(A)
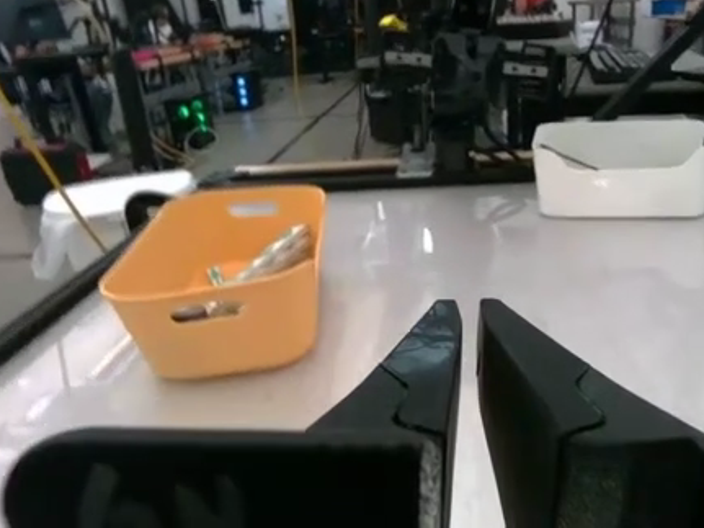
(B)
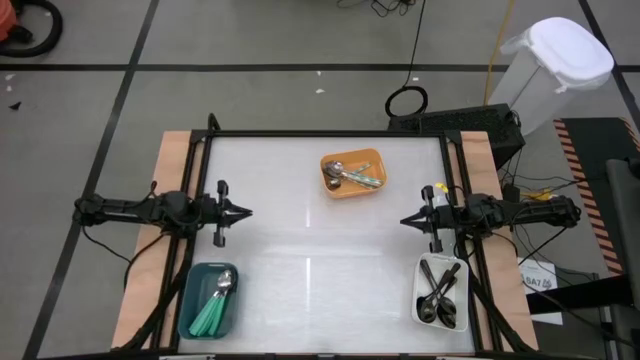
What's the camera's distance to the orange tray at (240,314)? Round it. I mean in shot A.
roughly 35 cm
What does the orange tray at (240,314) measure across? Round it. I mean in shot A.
roughly 14 cm
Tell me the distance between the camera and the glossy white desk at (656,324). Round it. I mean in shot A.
roughly 39 cm
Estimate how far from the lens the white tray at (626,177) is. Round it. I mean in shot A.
roughly 56 cm
